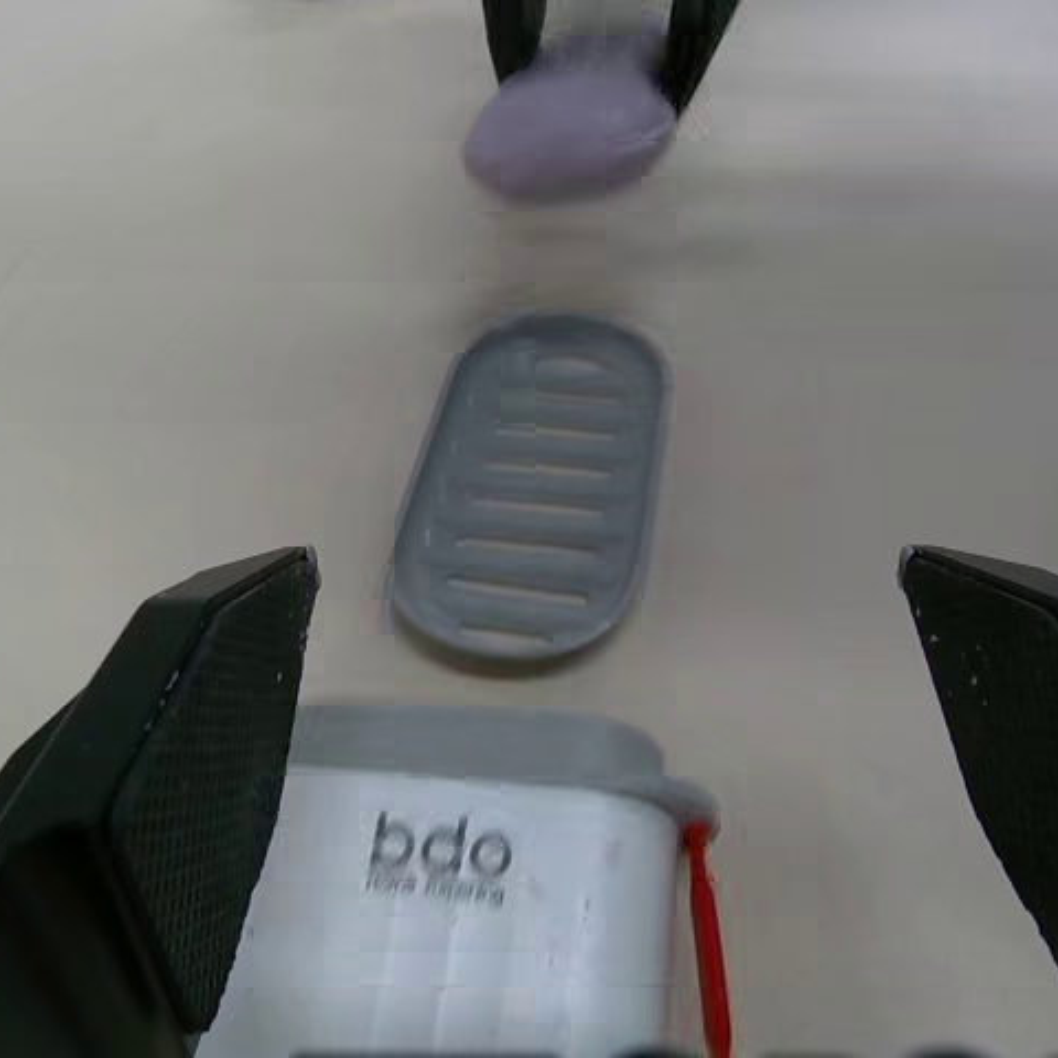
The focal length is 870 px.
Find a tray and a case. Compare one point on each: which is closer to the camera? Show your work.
Tray: pixel (536, 483), depth ≈ 20.4 cm
Case: pixel (483, 880), depth ≈ 11.4 cm
Depths: 11.4 < 20.4
Closer to the camera: case
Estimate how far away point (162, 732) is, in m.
0.06
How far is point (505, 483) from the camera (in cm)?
20.5
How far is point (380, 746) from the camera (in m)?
0.13
